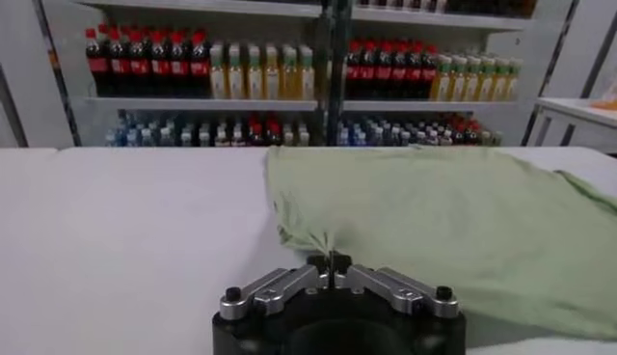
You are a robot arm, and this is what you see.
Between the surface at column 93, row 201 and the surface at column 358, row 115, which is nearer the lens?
surface at column 93, row 201

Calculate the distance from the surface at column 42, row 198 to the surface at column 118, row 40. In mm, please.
947

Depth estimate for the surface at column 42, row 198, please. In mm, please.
450

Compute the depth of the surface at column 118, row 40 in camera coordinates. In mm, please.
1157

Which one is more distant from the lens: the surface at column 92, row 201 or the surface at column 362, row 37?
surface at column 362, row 37

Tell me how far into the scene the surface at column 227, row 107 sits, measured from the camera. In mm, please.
1285

